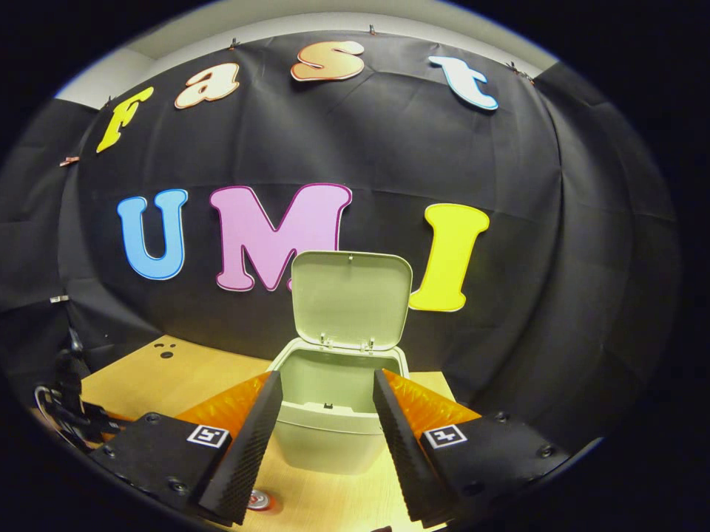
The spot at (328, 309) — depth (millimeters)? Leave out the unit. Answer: 389
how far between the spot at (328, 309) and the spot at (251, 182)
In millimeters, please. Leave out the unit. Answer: 372
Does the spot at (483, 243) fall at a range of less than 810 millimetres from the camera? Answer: yes
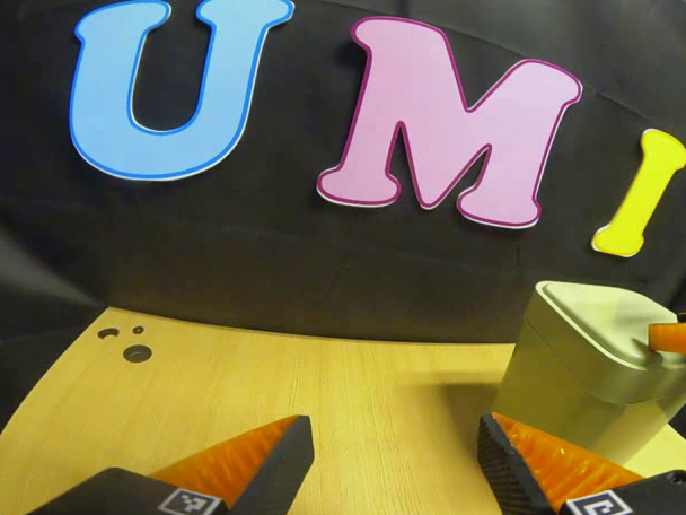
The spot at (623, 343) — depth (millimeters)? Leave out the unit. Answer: 237
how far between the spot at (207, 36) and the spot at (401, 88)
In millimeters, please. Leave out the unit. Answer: 272
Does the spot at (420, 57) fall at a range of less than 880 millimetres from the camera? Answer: yes
